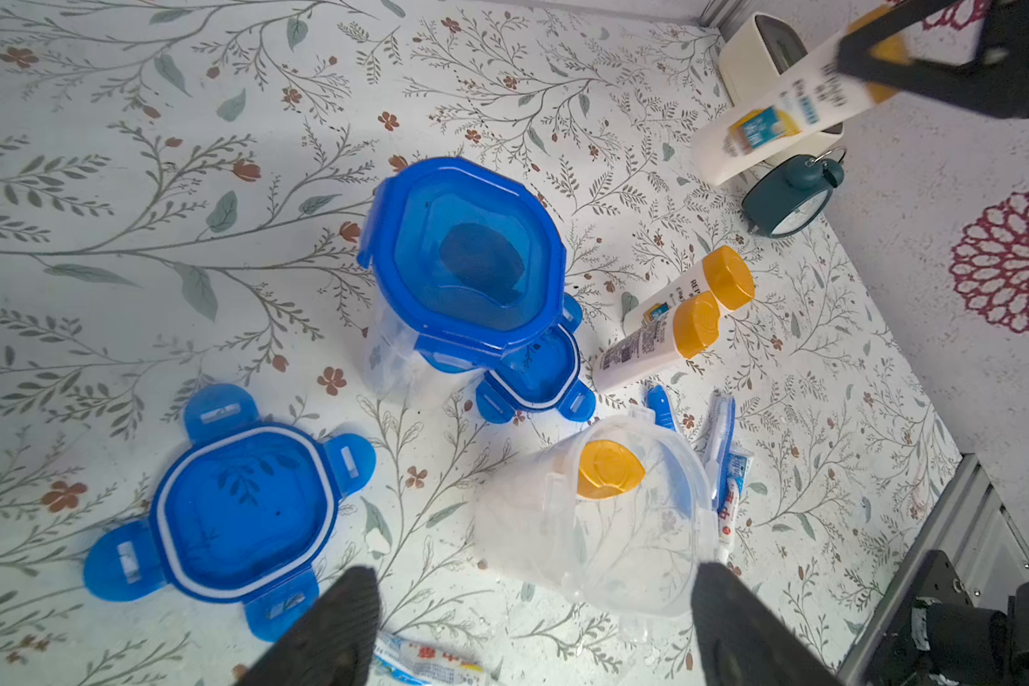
Which has the larger depth value, the lid near x=728, y=274 or the toothpaste tube near x=421, y=665? Reply in plain English.

Of the pair the lid near x=728, y=274 and the toothpaste tube near x=421, y=665, the one farther out is the lid.

what is distance of the bottle near x=681, y=333 to the camera
Reply in plain English.

In camera coordinates, the bottle near x=681, y=333 has a depth of 27.3 cm.

The bottle near x=681, y=333 — how wide is it in reality? Reply in plain English.

The true width of the bottle near x=681, y=333 is 3.3 cm.

How far is the lid near x=728, y=274 located from the bottle near x=681, y=333? Reply in plain English.

The segment joining the lid near x=728, y=274 and the bottle near x=681, y=333 has a length of 6.2 cm.

